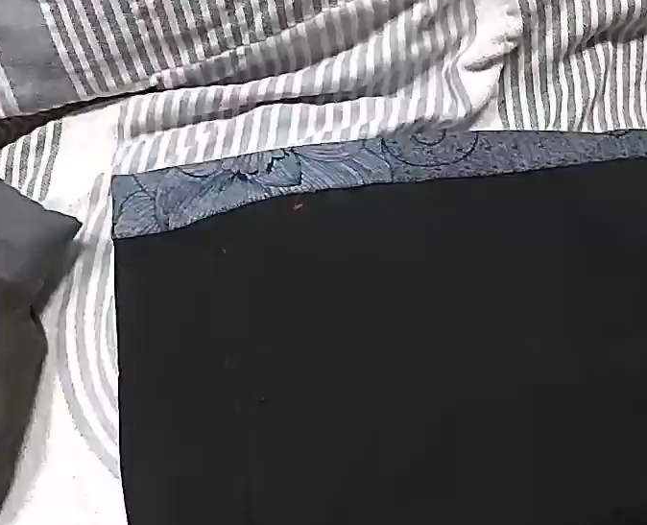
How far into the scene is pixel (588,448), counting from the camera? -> 0.315m.
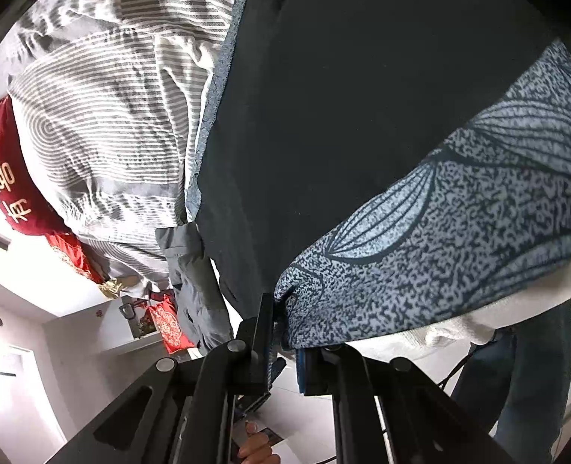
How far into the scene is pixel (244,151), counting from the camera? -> 0.249m.
